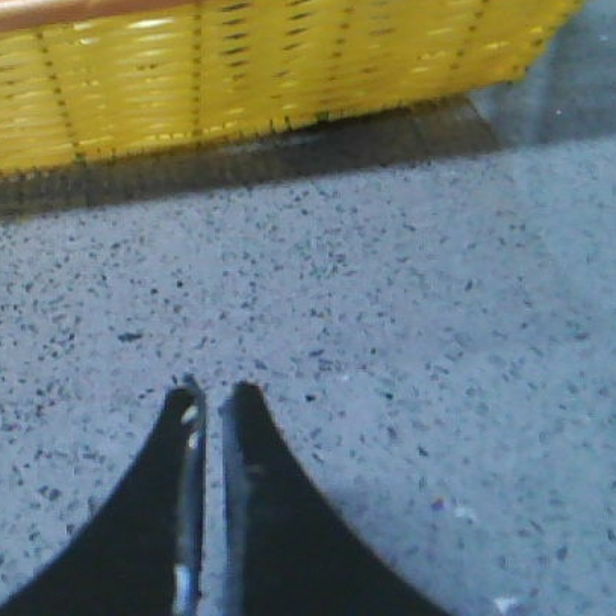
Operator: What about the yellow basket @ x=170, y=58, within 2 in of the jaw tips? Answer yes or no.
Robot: No
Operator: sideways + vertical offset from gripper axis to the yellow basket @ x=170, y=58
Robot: 0.3 in to the left and 1.8 in up
